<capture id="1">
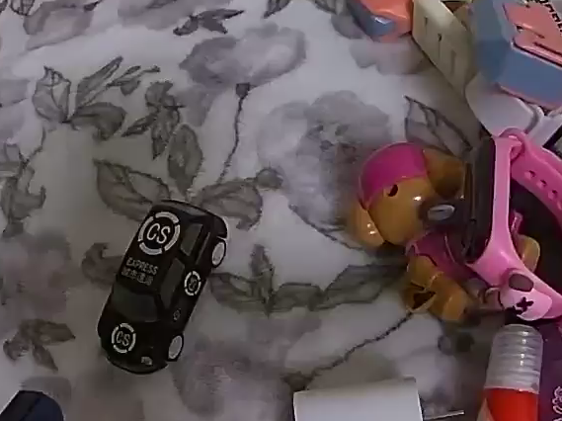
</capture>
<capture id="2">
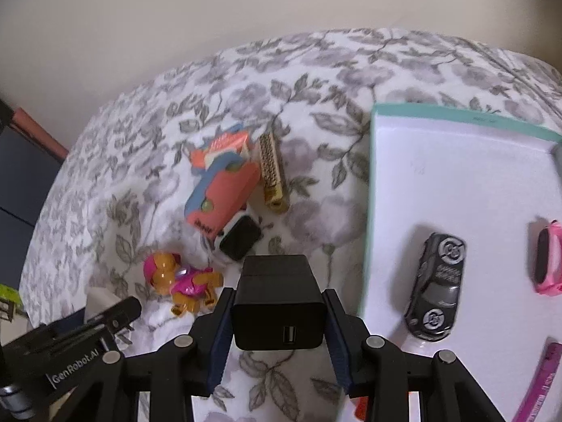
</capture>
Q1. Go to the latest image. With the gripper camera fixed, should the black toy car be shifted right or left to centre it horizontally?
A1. left

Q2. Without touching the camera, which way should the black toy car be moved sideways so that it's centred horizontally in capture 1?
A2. right

